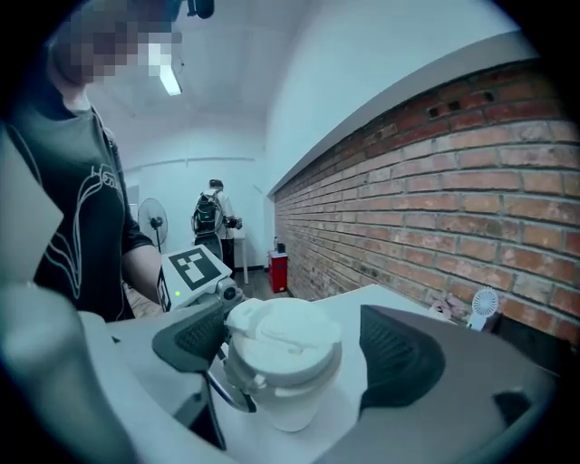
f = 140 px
Q: Work out how far the spot at x=230, y=177 is from the camera's viewpoint. In cm, please.
A: 209
Q: I want the depth gap: how far behind the spot at x=376, y=118 is the spot at x=261, y=207? In cm, please.
A: 192
Q: Say the depth of the spot at x=216, y=166. In cm, please.
A: 198
Q: Distance of the spot at x=187, y=262 from the lens? In cm, please.
A: 14
Q: What distance is the spot at x=242, y=263 from the camera at? In cm, please.
A: 225
Q: Judge whether the spot at x=173, y=164 lies more than 300 centimetres away from the camera. Return a boolean.
A: false
